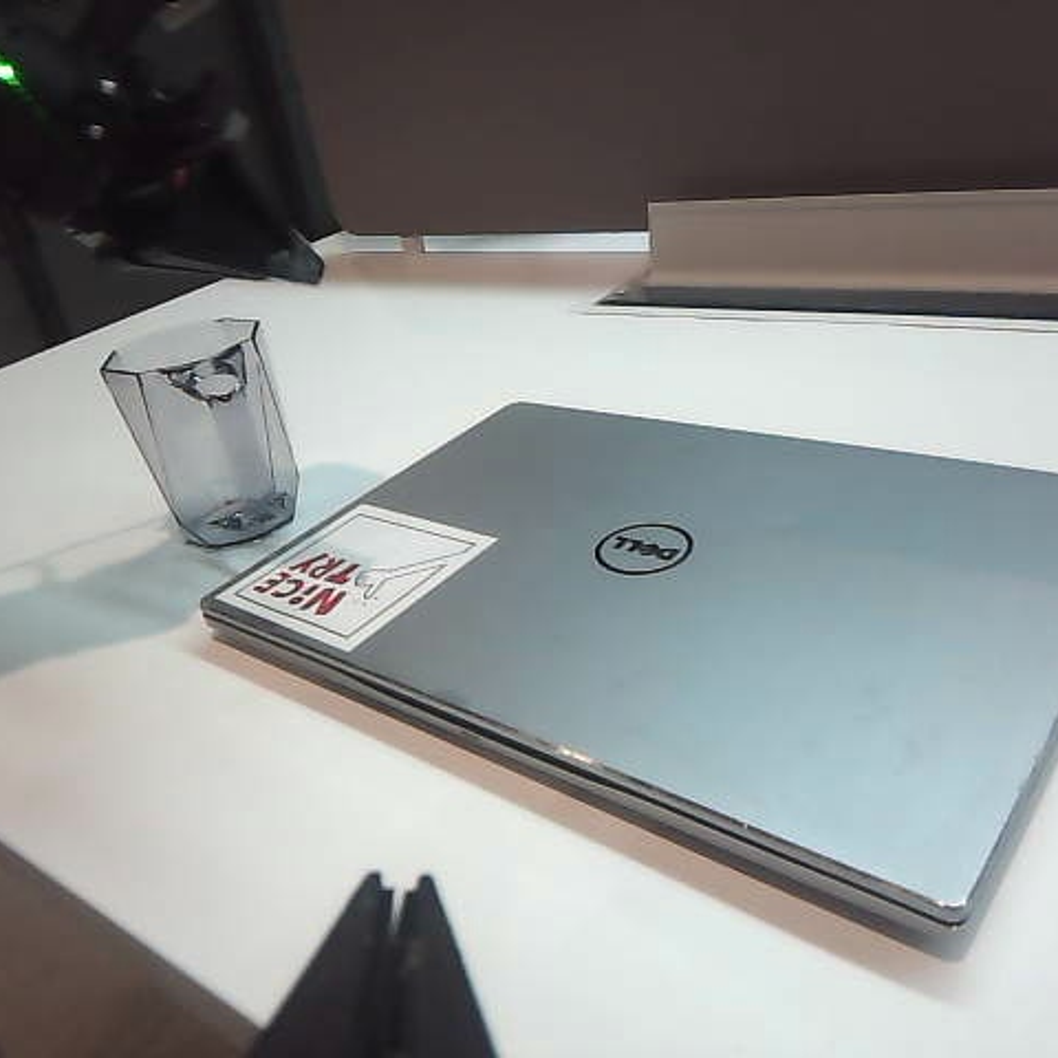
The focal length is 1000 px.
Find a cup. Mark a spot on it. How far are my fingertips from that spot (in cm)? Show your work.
Where the fingertips would meet: at (401, 916), depth ≈ 9.6 cm
Cup: at (190, 384), depth ≈ 47.3 cm
Forward = object depth − fingertip depth = 47.3 − 9.6 = 37.7 cm
Right of the fingertips ≈ -13.5 cm
Down from the fingertips ≈ -10.4 cm
Distance = √(forward² + right² + down²) = √(37.7² + (-13.5)² + (-10.4)²) = 41.4 cm
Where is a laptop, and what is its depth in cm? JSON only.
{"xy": [807, 655], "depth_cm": 33.2}
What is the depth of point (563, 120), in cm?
85.0
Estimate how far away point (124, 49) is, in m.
0.349
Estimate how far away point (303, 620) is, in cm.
40.9
